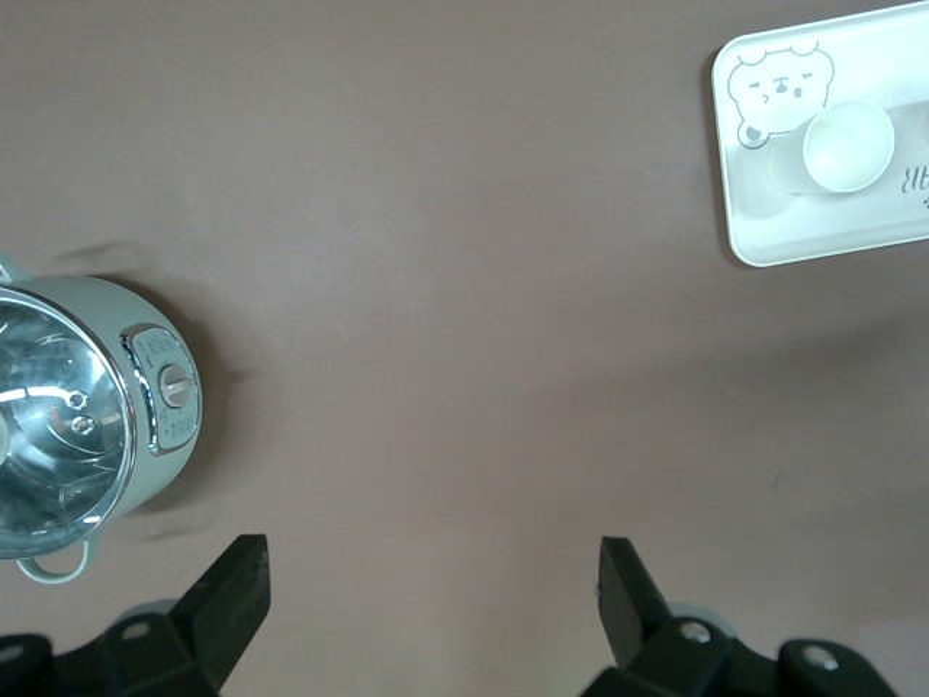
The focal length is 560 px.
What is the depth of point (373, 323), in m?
0.588
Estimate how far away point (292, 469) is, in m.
0.613
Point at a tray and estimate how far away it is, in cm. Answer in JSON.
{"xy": [770, 233], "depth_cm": 56.5}
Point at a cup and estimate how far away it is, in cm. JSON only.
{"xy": [849, 144], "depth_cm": 48.7}
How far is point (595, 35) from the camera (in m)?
0.545
